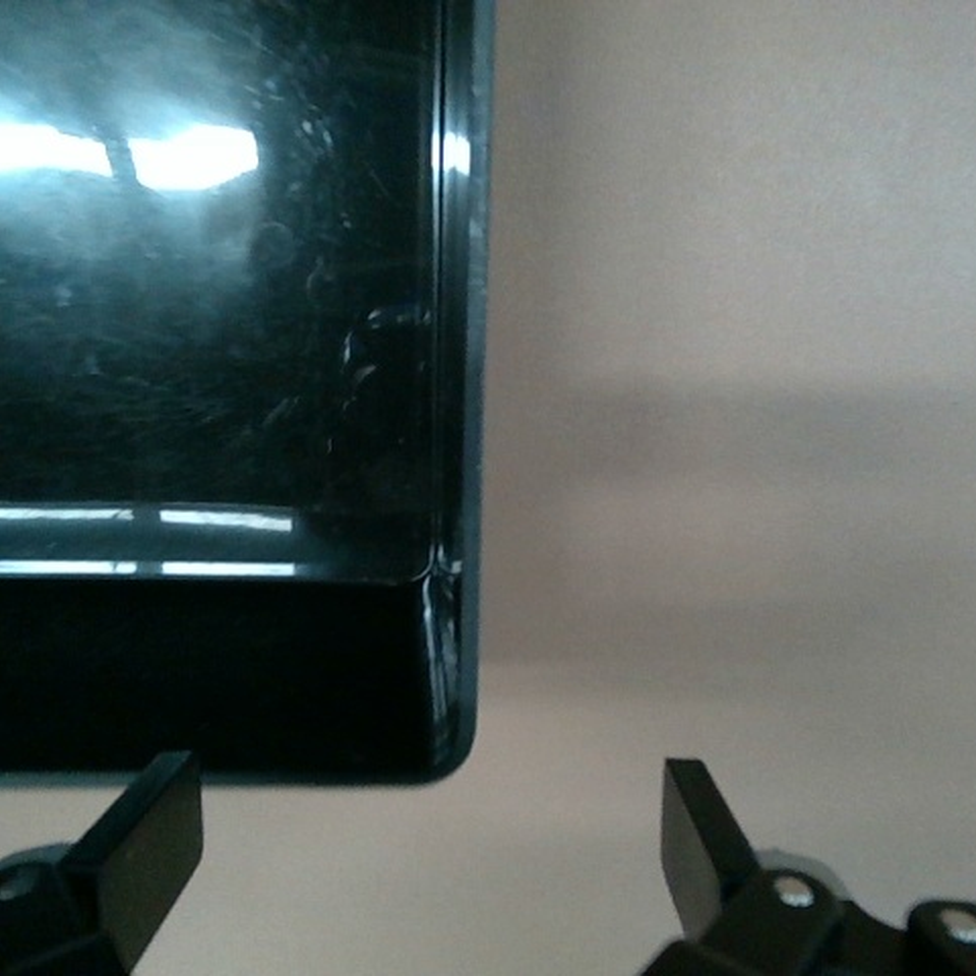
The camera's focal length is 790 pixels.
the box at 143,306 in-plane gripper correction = 9.5 centimeters left, 10.7 centimeters up
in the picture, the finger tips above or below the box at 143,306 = below
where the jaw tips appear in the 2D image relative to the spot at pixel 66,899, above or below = above
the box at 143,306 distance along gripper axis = 9.0 centimeters
